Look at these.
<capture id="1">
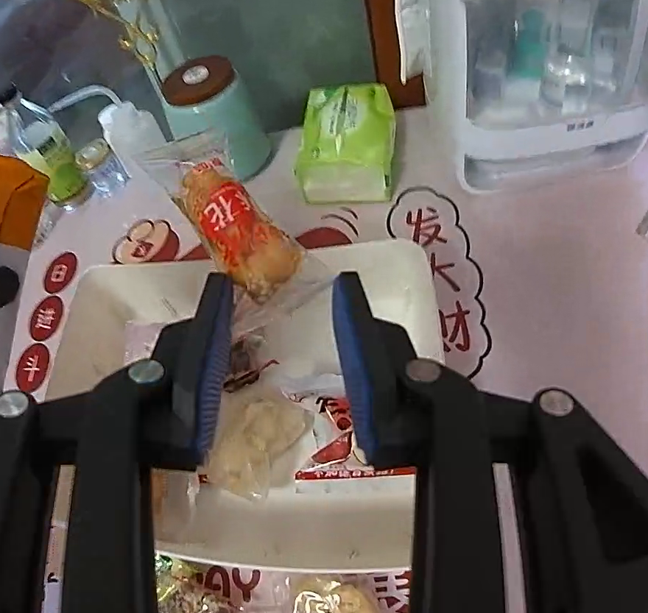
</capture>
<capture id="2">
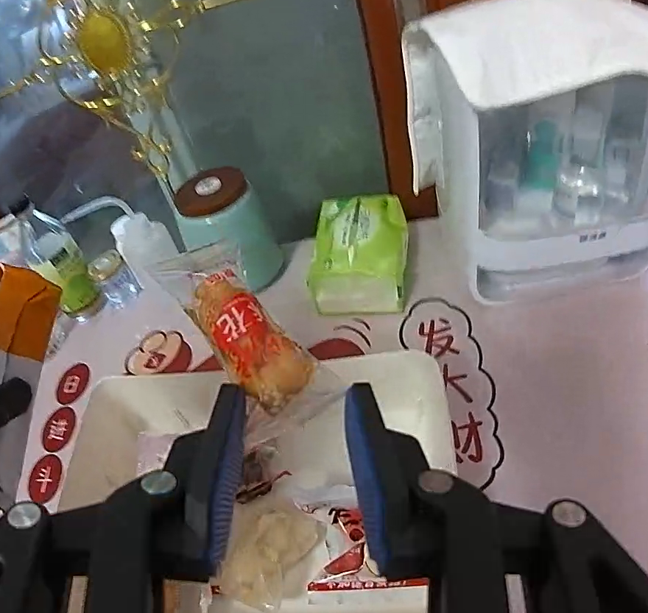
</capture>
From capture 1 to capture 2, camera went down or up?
up
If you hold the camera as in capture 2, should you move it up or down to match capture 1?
down
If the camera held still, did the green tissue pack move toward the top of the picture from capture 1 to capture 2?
no
